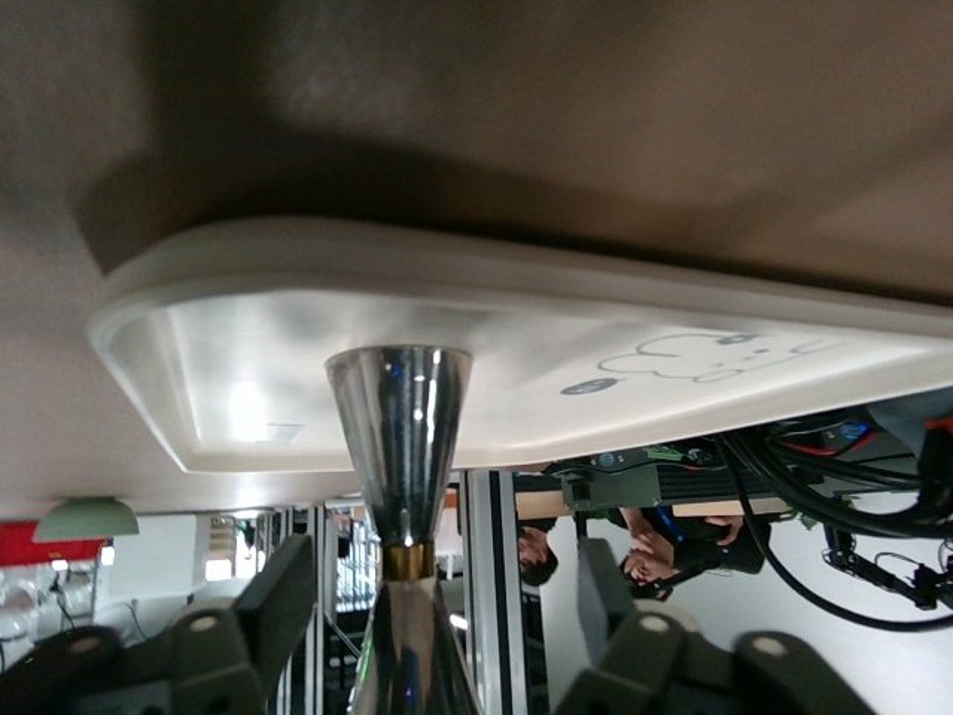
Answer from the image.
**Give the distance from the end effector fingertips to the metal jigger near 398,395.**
60 millimetres

